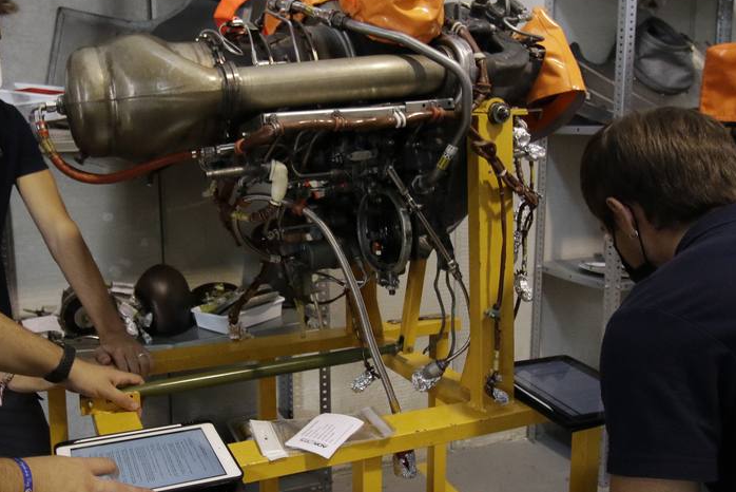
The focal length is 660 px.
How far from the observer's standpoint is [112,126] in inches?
40.2

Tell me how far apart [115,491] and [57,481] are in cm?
8

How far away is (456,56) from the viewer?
129 centimetres

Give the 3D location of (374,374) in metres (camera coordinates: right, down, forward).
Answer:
(0.00, 0.25, 1.33)

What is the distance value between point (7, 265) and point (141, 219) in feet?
1.59

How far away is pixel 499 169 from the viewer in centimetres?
131

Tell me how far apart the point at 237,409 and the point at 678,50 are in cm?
222

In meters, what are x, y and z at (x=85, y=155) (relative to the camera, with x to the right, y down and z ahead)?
(-0.50, -0.16, 1.10)

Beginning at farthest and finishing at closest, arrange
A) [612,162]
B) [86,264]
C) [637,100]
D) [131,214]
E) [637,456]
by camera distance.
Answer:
[637,100], [131,214], [86,264], [612,162], [637,456]

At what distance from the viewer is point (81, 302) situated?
5.30 feet

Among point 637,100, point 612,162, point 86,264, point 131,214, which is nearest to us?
point 612,162

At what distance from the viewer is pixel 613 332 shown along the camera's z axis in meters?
1.11

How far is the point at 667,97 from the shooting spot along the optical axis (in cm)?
293

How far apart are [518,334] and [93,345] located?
1.99m

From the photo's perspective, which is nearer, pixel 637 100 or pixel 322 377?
pixel 322 377

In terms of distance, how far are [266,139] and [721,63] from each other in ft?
6.02

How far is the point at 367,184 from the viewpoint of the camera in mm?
1318

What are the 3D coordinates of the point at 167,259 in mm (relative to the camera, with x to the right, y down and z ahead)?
(-722, 47, 2281)

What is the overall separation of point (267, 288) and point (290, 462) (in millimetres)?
790

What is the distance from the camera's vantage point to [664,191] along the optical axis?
4.11 ft

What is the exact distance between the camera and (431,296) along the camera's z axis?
110 inches

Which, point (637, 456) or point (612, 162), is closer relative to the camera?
point (637, 456)

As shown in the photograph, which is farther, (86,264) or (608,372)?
(86,264)
